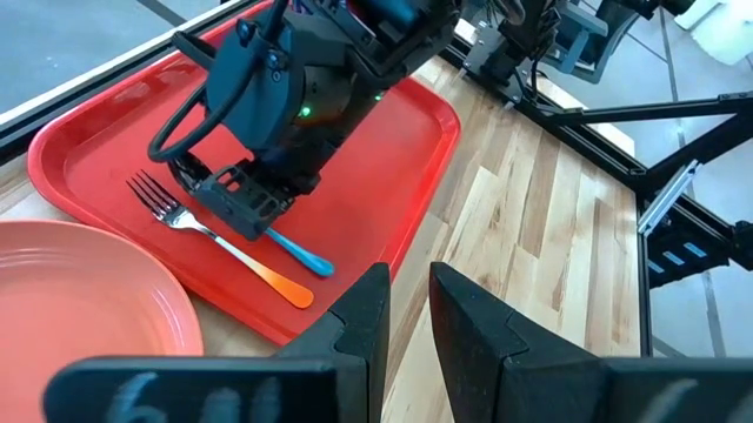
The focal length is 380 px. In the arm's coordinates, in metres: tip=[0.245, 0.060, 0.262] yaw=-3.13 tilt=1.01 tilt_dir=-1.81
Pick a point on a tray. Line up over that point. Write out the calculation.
Tray: at (354, 222)
Where the gripper would land: (272, 411)
Offset right in the picture ~ 0.062 m
Offset up in the picture ~ 0.203 m
Picture right, in the arm's axes = (cos(yaw), sin(yaw)) = (cos(-3.13), sin(-3.13)) = (-1.000, -0.012)
Picture up, in the arm's axes = (-sin(yaw), cos(yaw)) = (0.012, -1.000)
Move = offset right * picture right + offset up * picture up = 0.062 * (-1.000, -0.012) + 0.203 * (0.012, -1.000) = (-0.060, -0.204) m
Target = tip + move = (0.245, 0.060) + (-0.060, -0.204) = (0.185, -0.144) m
Distance to move = sqrt((-0.060)**2 + (-0.204)**2) = 0.213 m
Lined up to begin with (within 0.02 m)? 0.213 >= 0.02, so no
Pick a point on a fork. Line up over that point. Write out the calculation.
Fork: at (162, 205)
Where the gripper would land: (272, 411)
Offset right in the picture ~ -0.135 m
Offset up in the picture ~ 0.171 m
Picture right, in the arm's axes = (cos(yaw), sin(yaw)) = (cos(-3.13), sin(-3.13)) = (-1.000, -0.012)
Picture up, in the arm's axes = (-sin(yaw), cos(yaw)) = (0.012, -1.000)
Move = offset right * picture right + offset up * picture up = -0.135 * (-1.000, -0.012) + 0.171 * (0.012, -1.000) = (0.137, -0.169) m
Target = tip + move = (0.245, 0.060) + (0.137, -0.169) = (0.382, -0.109) m
Distance to move = sqrt(0.137**2 + (-0.169)**2) = 0.218 m
Lined up to begin with (within 0.02 m)? 0.218 >= 0.02, so no
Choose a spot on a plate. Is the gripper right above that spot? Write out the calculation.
Plate: at (95, 301)
Where the gripper would land: (272, 411)
Offset right in the picture ~ -0.155 m
Offset up in the picture ~ 0.070 m
Picture right, in the arm's axes = (cos(yaw), sin(yaw)) = (cos(-3.13), sin(-3.13)) = (-1.000, -0.012)
Picture up, in the arm's axes = (-sin(yaw), cos(yaw)) = (0.012, -1.000)
Move = offset right * picture right + offset up * picture up = -0.155 * (-1.000, -0.012) + 0.070 * (0.012, -1.000) = (0.156, -0.068) m
Target = tip + move = (0.245, 0.060) + (0.156, -0.068) = (0.401, -0.008) m
Distance to move = sqrt(0.156**2 + (-0.068)**2) = 0.170 m
Lined up (within 0.02 m)? 0.170 >= 0.02, so no
